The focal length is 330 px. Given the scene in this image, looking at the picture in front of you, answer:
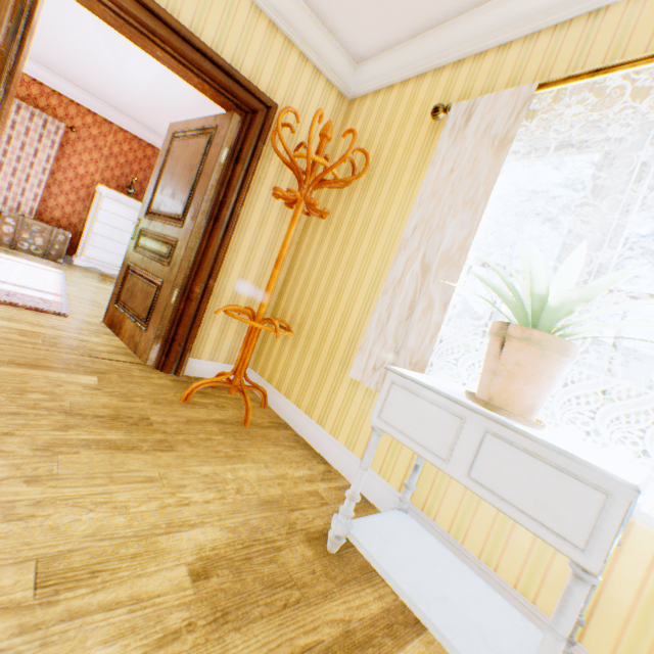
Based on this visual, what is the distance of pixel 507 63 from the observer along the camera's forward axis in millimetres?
2027

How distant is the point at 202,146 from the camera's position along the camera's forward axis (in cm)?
290

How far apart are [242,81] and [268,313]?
191 cm

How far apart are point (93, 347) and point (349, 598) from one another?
2686 millimetres

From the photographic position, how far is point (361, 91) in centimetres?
301

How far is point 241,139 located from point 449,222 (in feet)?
6.11

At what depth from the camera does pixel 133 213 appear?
6508mm

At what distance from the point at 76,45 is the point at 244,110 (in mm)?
4038

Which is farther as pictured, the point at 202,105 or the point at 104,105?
the point at 104,105

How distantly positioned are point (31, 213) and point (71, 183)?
2.96ft

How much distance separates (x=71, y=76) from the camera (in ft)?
18.6

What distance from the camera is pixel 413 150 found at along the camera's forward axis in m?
2.42

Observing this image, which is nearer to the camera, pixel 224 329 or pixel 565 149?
pixel 565 149

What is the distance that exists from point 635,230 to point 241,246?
71575mm

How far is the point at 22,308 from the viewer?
3.07m

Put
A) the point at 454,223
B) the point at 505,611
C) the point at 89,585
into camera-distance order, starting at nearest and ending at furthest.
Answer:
the point at 89,585 < the point at 505,611 < the point at 454,223

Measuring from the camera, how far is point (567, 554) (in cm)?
84

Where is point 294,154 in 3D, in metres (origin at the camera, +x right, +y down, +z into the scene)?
(-0.24, -1.26, 2.40)

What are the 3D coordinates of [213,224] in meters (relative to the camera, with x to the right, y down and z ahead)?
(-0.95, -0.85, 2.72)

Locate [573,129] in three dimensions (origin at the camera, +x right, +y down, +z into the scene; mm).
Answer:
(1303, -1044, 1727)

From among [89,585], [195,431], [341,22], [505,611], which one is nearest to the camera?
[89,585]

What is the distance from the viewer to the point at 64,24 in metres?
4.14

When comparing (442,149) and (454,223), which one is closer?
(454,223)
